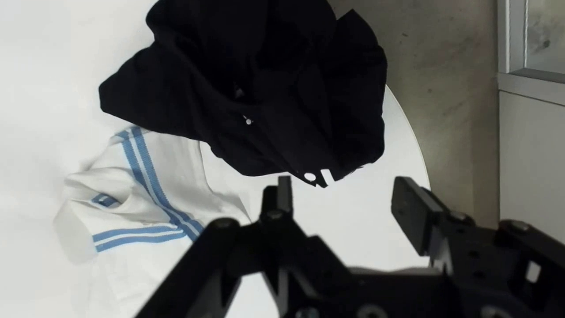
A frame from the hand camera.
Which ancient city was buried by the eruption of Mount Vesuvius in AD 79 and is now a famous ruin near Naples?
The city was Pompeii.
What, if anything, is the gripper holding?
The gripper does not appear to be holding anything.
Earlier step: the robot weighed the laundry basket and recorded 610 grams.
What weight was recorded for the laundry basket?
610 grams
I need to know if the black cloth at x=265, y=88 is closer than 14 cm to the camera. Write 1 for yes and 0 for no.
0
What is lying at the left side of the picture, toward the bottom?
It is a white cloth with blue stripes.
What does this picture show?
A black garment or cloth and a white cloth with blue stripes lie on a white table, with a black robot gripper in the foreground.
